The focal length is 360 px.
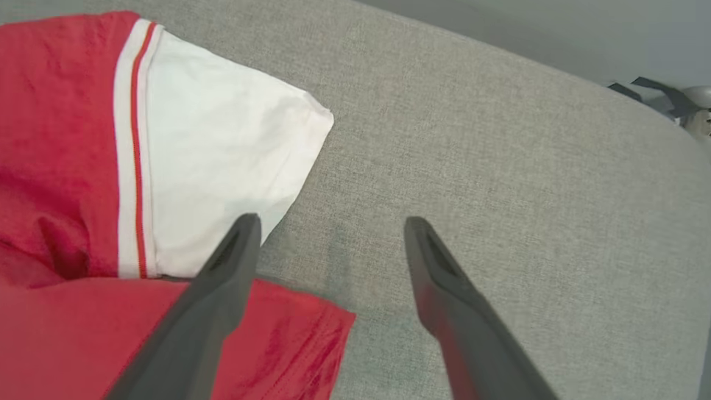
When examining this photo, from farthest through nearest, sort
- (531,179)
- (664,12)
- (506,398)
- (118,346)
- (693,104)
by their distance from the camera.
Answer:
(693,104) > (664,12) > (531,179) > (118,346) > (506,398)

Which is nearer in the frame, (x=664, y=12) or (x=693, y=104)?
(x=664, y=12)

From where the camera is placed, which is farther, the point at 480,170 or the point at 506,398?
the point at 480,170

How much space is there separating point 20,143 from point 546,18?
50.1cm

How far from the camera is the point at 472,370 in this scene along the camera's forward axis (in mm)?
70

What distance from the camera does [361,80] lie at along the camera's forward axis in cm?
24.3

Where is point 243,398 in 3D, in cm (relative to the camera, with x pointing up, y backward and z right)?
(-10.5, -18.8, -5.9)

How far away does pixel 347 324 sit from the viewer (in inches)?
7.96

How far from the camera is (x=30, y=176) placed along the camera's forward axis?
0.171 m

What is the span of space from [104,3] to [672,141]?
1.420 ft

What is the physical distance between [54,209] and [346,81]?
0.185 meters

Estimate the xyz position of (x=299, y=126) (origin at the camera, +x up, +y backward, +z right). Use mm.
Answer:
(46, -220, -35)

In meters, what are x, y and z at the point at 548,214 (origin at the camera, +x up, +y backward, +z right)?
(-0.009, -0.257, 0.129)

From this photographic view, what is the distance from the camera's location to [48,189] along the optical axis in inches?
6.85

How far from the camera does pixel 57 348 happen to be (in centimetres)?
15.8

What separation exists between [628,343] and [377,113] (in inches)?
9.26

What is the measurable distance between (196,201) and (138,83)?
0.077 m

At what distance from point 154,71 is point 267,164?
0.283ft

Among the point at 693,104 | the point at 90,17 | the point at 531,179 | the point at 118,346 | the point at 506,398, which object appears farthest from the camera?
the point at 693,104

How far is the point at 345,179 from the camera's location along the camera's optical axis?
0.746 ft

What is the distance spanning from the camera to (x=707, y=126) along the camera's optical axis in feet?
1.678

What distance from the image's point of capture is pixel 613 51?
45.2 cm

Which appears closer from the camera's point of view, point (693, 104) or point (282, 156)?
point (282, 156)
